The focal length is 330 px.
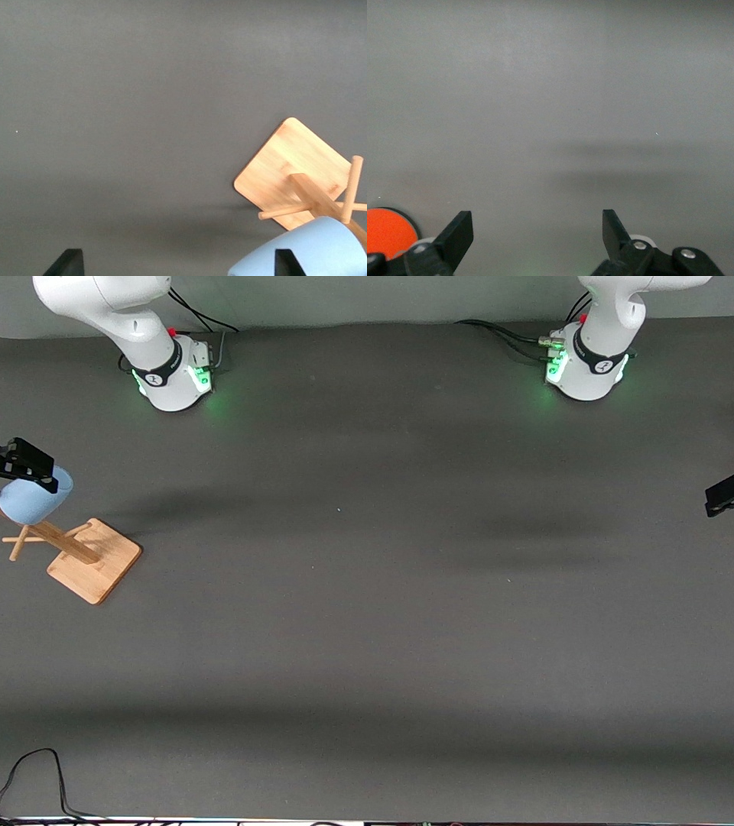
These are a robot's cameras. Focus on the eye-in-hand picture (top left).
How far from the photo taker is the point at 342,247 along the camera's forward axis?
0.270 meters

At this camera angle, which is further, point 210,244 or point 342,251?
point 210,244

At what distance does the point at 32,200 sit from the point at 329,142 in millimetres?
550

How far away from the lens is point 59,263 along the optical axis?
0.442ft

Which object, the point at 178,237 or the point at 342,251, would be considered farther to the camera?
the point at 178,237

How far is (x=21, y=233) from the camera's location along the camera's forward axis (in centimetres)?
62.3

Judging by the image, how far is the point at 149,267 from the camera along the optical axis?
0.615 meters

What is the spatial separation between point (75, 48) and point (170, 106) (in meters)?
0.191

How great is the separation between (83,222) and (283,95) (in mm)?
430

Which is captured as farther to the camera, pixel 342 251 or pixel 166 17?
pixel 166 17

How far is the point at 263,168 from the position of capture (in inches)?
22.26

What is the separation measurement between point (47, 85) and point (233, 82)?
0.325 meters

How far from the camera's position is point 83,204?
606 millimetres

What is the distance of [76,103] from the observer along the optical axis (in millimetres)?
581

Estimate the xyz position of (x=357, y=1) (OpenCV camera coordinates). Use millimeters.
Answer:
(285, -223, 525)

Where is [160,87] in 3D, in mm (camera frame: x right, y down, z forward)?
(-38, -87, 567)

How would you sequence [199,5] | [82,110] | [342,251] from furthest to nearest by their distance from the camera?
[82,110]
[199,5]
[342,251]

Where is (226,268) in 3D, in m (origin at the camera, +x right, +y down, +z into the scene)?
(0.080, 0.246, 0.604)

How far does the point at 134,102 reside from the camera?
574 millimetres

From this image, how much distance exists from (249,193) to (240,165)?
53mm

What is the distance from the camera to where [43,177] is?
604mm

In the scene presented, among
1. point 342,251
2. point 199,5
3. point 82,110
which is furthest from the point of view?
point 82,110

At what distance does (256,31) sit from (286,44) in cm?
5.6
